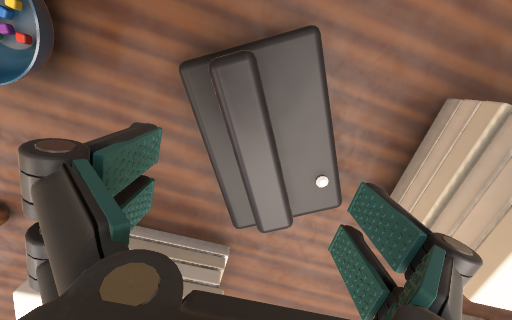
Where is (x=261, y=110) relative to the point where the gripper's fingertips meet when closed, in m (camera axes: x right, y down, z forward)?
(0.007, -0.077, 0.122)

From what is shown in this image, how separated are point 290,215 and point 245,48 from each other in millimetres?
222

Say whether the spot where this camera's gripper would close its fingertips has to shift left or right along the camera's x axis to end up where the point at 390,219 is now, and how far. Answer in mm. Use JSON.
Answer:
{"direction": "right", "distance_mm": 61}

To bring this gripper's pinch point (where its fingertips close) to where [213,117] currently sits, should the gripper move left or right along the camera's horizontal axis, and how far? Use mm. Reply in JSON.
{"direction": "left", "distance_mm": 54}

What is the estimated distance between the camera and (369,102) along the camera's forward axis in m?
0.33

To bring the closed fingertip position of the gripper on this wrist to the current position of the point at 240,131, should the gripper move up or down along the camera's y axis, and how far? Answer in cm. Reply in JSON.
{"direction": "up", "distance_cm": 5.4}

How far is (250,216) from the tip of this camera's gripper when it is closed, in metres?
0.22

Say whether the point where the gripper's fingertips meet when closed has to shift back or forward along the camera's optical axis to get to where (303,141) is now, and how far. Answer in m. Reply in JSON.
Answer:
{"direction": "forward", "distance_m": 0.171}

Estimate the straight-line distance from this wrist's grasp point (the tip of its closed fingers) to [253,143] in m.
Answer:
0.14

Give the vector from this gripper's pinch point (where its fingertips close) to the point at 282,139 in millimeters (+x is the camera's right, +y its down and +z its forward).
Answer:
(37, -48, 169)

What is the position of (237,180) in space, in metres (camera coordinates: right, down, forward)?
(-0.027, 0.030, 0.318)

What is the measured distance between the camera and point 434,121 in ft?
1.09

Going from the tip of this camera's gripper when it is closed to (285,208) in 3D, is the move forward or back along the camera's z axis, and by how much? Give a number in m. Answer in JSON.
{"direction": "forward", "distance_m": 0.169}

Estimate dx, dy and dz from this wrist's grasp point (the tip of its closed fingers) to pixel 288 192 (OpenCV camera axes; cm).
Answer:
(4.9, 2.8, 19.9)

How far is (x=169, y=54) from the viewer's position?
0.30 metres

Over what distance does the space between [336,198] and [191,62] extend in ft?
0.90

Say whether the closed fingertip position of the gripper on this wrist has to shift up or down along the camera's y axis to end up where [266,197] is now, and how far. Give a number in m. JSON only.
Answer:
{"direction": "down", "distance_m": 0.029}

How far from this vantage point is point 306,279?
0.45 metres

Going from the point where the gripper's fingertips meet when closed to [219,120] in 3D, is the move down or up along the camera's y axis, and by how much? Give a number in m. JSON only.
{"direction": "up", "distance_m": 0.072}

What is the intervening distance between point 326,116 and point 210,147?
0.527ft
